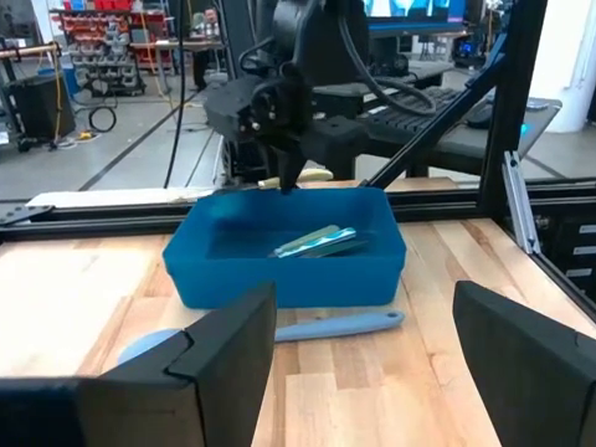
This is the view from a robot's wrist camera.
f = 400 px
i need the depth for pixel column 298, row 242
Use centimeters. Approximately 53.2 centimeters
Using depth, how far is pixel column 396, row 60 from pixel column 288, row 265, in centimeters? Approximately 80.2 centimeters
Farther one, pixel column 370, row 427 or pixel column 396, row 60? Pixel column 396, row 60
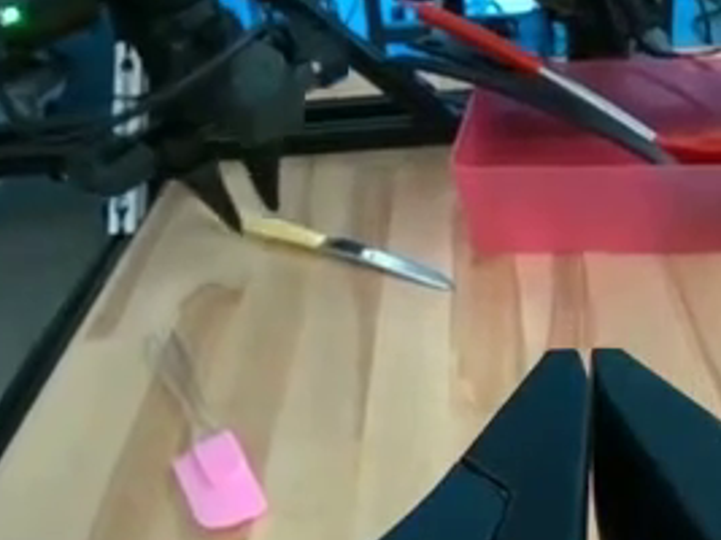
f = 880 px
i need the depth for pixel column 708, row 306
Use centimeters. Approximately 49.8 centimeters
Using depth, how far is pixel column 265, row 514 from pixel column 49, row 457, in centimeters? Approximately 12.8 centimeters
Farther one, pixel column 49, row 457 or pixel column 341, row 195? Pixel column 341, row 195
